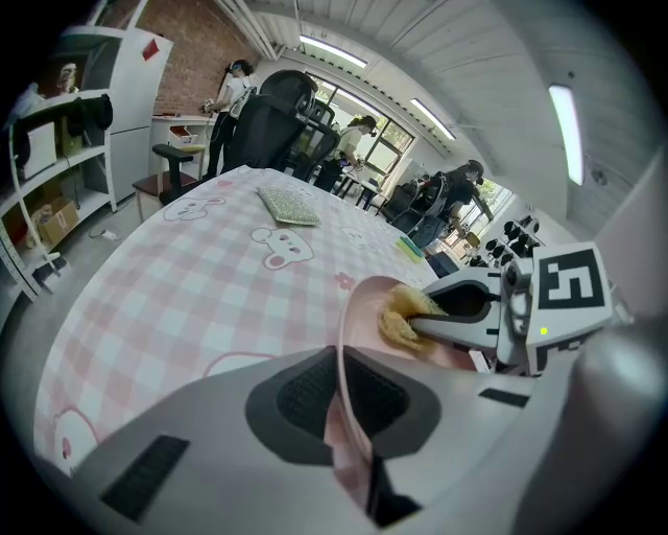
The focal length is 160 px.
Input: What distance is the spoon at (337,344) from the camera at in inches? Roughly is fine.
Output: Spoon not visible.
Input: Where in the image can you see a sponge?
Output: (400,319)
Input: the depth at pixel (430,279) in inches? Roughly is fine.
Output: 16
